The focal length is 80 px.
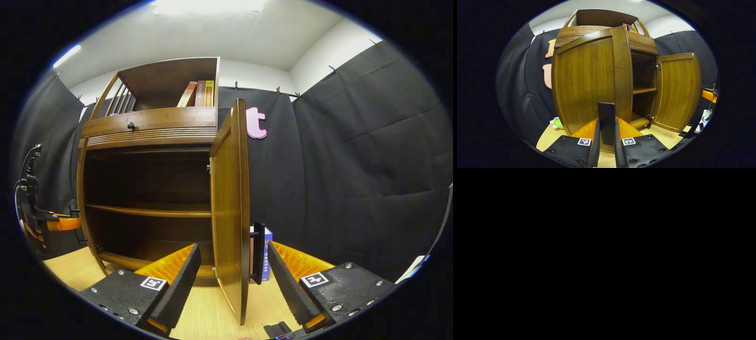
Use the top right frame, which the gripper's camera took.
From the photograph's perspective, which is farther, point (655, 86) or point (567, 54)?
point (655, 86)

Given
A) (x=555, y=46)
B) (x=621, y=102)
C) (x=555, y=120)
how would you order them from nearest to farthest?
(x=621, y=102) → (x=555, y=46) → (x=555, y=120)

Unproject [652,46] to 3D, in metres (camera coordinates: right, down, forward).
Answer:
(0.294, -0.282, 0.343)

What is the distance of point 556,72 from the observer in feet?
0.759

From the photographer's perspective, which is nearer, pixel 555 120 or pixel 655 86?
pixel 655 86

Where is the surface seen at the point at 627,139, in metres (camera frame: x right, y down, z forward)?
(0.026, 0.074, 0.065)

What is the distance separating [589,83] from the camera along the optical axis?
0.185 m

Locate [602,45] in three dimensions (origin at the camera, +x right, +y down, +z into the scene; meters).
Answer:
(-0.010, -0.114, 0.166)

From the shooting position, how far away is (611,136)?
13.1 centimetres

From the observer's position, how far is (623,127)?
10.1 centimetres

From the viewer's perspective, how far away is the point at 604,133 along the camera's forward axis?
138mm

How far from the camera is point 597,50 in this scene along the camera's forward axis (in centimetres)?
17.1

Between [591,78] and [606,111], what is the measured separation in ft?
0.321

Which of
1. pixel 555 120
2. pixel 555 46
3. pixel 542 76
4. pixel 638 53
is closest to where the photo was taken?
pixel 555 46

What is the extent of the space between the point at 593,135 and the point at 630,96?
112mm

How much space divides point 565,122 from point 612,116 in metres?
0.255

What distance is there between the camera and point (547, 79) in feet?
2.212

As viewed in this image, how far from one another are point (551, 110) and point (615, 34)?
112.1 centimetres

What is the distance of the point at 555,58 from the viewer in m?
0.223

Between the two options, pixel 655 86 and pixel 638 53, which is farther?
pixel 655 86

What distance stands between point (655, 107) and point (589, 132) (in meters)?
0.472

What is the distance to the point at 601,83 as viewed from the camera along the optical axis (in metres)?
0.177

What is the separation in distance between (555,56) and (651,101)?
0.619 meters
